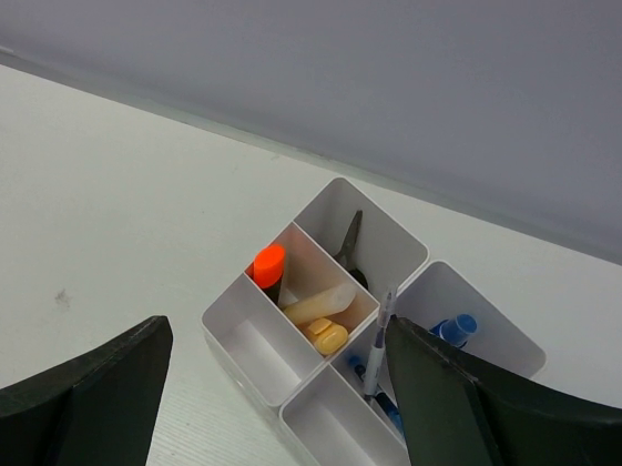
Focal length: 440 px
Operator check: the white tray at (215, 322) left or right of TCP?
left
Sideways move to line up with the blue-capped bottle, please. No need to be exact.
right: 12 centimetres
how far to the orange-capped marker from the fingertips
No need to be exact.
18 centimetres
